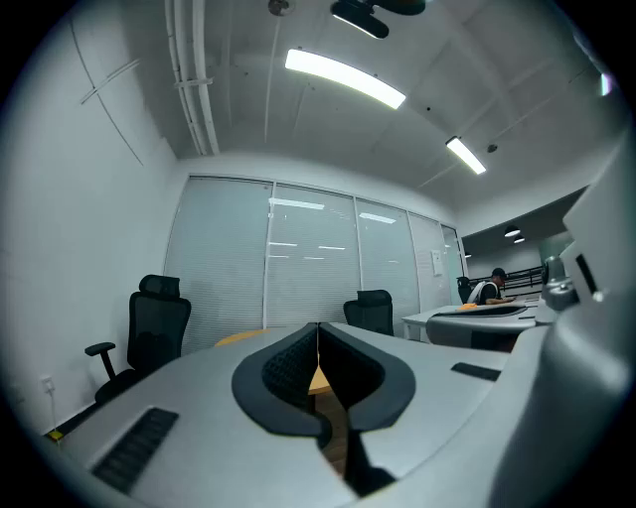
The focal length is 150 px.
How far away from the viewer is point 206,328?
3.747 feet

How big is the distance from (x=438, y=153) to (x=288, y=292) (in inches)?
157.08

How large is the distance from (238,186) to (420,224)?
2.940m

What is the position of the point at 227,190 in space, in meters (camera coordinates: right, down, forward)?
(-1.018, -0.715, 1.485)

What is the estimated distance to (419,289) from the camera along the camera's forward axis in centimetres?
204.7

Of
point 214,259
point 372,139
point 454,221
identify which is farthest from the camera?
point 454,221

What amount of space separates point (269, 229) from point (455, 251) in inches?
154.93

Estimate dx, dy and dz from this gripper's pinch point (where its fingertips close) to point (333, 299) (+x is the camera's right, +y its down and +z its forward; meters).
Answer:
(0.169, 0.451, 1.478)

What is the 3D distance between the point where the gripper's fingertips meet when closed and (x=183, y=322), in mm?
1240

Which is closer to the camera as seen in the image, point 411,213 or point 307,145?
point 307,145

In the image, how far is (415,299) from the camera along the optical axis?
1.975 m

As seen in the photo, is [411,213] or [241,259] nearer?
[241,259]

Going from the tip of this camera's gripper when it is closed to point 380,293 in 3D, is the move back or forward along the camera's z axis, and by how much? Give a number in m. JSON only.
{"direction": "forward", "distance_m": 1.197}

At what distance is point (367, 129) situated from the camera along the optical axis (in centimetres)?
208.1

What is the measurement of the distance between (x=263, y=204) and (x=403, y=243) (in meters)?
2.045

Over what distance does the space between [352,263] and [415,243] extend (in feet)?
4.414

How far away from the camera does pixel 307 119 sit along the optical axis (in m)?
1.882

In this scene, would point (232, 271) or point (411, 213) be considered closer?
point (232, 271)

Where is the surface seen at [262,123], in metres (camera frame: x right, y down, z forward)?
(-0.844, -2.024, 1.841)

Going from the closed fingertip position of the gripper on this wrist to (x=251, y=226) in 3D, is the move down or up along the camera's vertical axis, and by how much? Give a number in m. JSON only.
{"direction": "up", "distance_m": 0.329}

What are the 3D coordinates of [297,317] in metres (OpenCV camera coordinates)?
(-0.195, 0.645, 1.433)

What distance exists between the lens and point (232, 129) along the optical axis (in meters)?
1.658

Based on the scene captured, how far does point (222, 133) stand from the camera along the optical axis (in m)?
1.596

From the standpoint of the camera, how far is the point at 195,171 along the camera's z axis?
1.387m

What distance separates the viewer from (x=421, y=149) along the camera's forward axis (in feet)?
7.766

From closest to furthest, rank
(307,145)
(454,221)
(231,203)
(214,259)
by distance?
(214,259)
(231,203)
(307,145)
(454,221)

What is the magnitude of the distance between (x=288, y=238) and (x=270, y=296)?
0.623m
